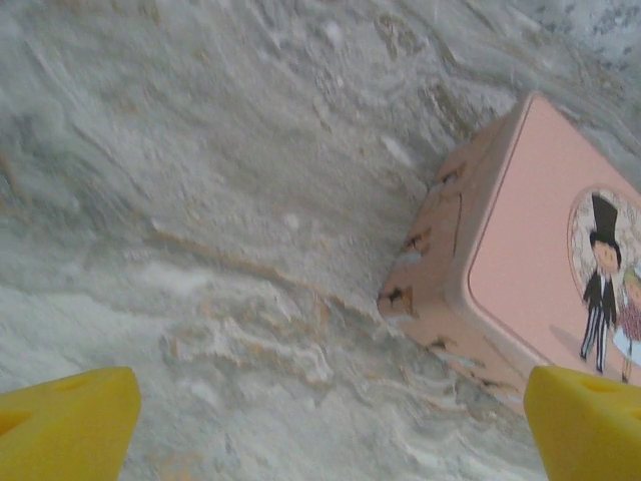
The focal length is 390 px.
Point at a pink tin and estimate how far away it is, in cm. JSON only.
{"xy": [515, 276], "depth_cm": 21.8}
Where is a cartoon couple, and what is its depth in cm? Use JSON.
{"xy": [599, 300], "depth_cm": 24.5}
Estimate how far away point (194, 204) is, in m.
0.238
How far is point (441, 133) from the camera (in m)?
0.347
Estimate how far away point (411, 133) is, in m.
0.331
